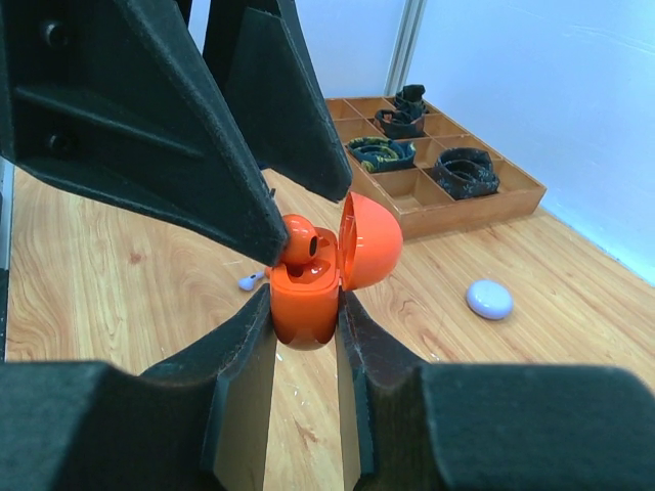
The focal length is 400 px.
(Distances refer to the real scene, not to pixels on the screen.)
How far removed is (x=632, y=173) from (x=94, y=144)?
65.3 centimetres

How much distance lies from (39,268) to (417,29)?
79.9 centimetres

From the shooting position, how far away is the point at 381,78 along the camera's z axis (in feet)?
2.93

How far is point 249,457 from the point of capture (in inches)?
3.49

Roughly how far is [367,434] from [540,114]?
71.3 cm

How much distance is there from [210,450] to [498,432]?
0.05 metres

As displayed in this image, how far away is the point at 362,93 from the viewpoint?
89.4 centimetres

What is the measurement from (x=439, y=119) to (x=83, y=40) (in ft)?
2.34

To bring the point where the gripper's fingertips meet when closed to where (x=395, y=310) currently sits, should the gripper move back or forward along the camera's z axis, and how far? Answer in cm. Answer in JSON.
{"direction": "forward", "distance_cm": 28.0}

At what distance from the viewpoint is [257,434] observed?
9.9 cm

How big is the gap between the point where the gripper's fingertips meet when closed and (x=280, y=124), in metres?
0.07

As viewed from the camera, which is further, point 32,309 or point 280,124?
point 32,309

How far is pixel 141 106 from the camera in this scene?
0.349ft

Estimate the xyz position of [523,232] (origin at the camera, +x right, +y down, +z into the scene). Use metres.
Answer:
(0.288, -0.015, 0.574)

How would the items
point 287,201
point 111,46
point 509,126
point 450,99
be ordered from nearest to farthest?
point 111,46
point 287,201
point 509,126
point 450,99

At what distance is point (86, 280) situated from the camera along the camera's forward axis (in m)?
0.40

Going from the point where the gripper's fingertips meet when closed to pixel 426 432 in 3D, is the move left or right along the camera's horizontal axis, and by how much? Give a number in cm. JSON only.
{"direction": "right", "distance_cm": 1.6}

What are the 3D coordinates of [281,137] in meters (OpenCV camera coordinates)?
(-0.017, -0.042, 0.159)

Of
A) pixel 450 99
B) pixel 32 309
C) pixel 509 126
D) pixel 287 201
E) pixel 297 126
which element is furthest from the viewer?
pixel 450 99

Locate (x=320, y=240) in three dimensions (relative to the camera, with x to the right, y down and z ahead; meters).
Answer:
(-0.001, -0.001, 0.132)

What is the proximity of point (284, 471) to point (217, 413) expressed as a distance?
0.894 ft

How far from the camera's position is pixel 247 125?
16.3 centimetres

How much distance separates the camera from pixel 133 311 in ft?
1.25

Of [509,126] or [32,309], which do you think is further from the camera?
[509,126]

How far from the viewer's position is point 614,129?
21.59 inches

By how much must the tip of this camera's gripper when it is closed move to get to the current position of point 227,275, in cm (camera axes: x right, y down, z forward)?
(-9.9, 1.6, 28.4)

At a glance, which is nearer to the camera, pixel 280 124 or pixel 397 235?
pixel 397 235
